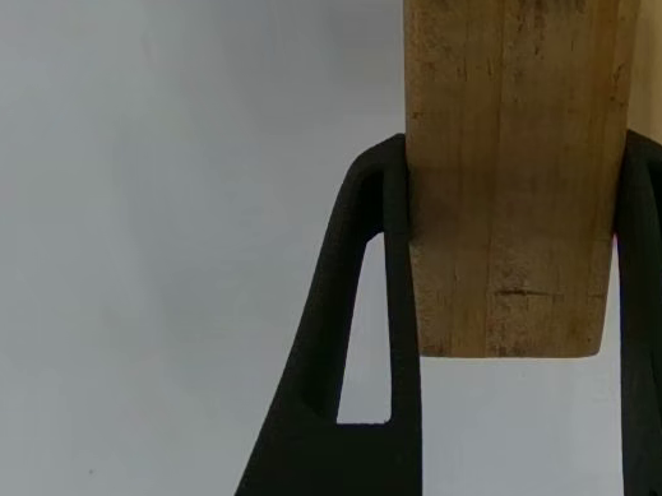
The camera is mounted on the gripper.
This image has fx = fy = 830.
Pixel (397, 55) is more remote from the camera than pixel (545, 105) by 7 cm.
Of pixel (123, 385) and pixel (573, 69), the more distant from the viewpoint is pixel (123, 385).
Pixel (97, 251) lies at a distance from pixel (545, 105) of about 13 cm.
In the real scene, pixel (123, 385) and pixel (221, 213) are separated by 6 cm, point to point.
